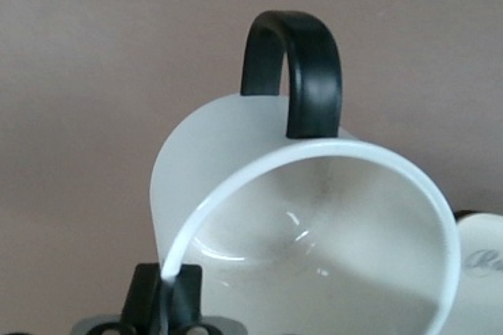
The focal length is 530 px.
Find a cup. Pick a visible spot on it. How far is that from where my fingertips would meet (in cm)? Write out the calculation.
Where the fingertips would meet: at (166, 312), depth: about 16.4 cm
Cup: at (320, 236), depth: about 21.1 cm
Forward = object depth - fingertip depth = 21.1 - 16.4 = 4.7 cm
Right of the fingertips: about 5.9 cm
Down from the fingertips: about -1.3 cm
Distance = sqrt(forward^2 + right^2 + down^2) = sqrt(4.7^2 + 5.9^2 + (-1.3)^2) = 7.7 cm
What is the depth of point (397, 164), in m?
0.145
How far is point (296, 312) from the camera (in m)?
0.196
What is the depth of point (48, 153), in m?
0.500
